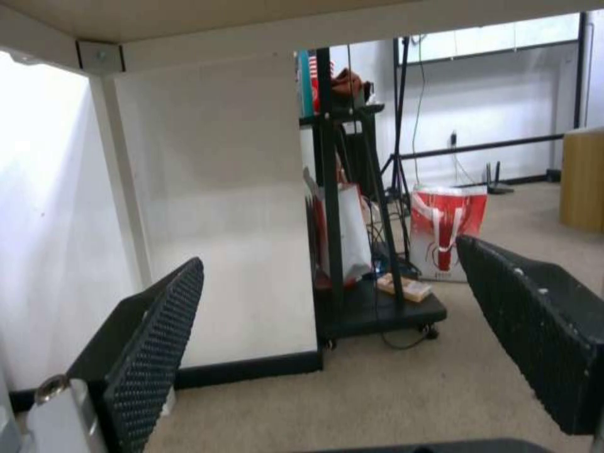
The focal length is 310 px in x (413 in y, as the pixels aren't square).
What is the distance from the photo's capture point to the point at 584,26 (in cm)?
245.9

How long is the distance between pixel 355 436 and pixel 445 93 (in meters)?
2.822

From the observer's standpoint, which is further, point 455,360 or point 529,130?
point 529,130

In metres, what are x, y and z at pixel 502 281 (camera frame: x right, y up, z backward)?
(0.060, -0.011, -0.093)

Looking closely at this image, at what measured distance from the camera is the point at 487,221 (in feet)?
6.815

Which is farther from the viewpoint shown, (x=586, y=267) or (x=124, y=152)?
(x=586, y=267)

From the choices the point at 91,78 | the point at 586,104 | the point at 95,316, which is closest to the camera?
the point at 91,78

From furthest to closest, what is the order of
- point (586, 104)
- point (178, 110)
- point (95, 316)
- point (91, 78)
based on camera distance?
point (586, 104), point (95, 316), point (178, 110), point (91, 78)

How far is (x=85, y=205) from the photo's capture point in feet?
2.743

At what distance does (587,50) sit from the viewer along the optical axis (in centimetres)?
254.1

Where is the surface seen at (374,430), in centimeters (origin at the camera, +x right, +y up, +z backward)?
(16.0, -34.5, -71.9)

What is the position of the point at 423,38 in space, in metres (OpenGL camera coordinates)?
(0.950, 1.185, -2.452)

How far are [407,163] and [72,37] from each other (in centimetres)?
278.5

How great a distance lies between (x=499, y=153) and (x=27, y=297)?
3.483 metres

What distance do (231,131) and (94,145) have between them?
37.5 cm

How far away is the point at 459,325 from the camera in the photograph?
3.461 ft

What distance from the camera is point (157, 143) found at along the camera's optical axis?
80.4 centimetres

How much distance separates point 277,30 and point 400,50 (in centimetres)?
218.0

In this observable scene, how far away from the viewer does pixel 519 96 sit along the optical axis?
9.500ft

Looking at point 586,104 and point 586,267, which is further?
point 586,104

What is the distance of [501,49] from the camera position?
97.73 inches

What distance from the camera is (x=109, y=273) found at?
34.47 inches

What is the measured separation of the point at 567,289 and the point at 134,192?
83.5 centimetres
